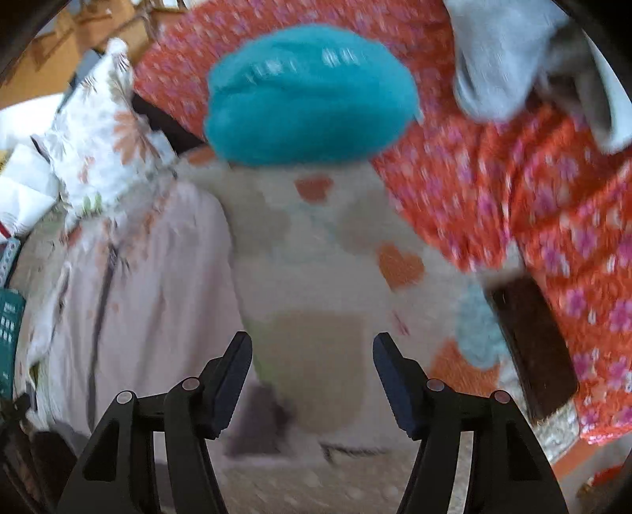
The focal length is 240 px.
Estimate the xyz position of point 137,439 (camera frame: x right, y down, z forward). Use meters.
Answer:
(-0.053, 0.051, 0.045)

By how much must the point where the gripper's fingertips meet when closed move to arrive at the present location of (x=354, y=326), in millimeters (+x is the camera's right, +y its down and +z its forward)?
(37, 14, 87)

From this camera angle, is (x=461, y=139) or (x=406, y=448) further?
(x=461, y=139)

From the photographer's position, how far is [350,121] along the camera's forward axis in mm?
293

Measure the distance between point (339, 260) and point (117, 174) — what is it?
0.555m

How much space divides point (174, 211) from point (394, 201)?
30.6 cm

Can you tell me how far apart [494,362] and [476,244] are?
13.1 cm

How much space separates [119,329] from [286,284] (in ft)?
0.757

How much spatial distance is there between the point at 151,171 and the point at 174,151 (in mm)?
76

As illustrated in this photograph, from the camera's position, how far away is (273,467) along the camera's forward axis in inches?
5.96

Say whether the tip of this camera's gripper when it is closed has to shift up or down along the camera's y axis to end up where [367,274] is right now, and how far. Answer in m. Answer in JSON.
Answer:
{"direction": "up", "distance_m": 0.033}

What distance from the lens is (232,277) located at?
0.266m

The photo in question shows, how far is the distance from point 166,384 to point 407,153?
431 millimetres

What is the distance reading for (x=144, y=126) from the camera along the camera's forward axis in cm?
38.6

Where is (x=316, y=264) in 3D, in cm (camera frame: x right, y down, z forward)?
(0.4, -0.6, 26.2)

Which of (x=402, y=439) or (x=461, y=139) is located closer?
(x=402, y=439)

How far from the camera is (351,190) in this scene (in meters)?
0.313

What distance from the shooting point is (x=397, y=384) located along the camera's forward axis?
76mm

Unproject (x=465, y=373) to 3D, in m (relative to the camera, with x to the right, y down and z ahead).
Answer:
(0.136, 0.092, 0.170)

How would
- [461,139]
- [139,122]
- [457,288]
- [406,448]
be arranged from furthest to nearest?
[139,122] → [461,139] → [457,288] → [406,448]

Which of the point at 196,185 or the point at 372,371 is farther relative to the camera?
the point at 196,185

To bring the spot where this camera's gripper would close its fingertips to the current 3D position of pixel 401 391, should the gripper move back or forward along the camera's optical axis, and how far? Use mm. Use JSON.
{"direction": "back", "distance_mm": 58}

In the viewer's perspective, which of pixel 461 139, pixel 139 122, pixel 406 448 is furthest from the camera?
pixel 139 122

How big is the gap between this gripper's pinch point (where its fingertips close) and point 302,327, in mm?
97

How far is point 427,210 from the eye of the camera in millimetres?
269

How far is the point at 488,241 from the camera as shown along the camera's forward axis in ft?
0.731

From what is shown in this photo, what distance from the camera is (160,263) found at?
27.0 cm
